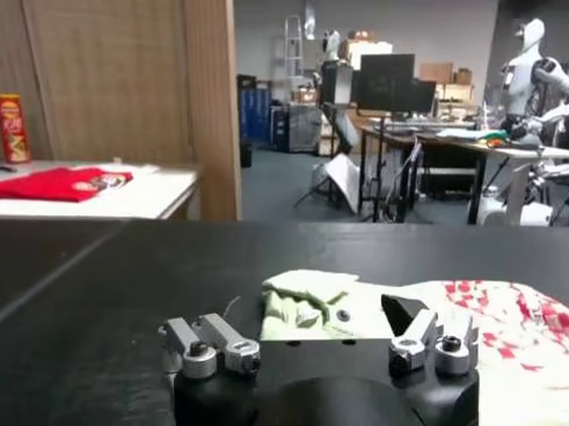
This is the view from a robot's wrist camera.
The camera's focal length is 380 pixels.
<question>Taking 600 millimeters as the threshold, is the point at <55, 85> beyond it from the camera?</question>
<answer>yes</answer>
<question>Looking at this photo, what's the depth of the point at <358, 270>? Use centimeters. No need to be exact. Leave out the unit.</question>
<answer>52</answer>
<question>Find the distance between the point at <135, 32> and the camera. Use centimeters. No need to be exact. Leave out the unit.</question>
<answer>132</answer>
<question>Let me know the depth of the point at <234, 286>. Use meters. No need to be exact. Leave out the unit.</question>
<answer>0.48</answer>
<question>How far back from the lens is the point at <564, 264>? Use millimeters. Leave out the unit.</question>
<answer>534</answer>
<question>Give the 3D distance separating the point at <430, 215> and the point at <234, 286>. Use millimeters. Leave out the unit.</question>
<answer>3112</answer>
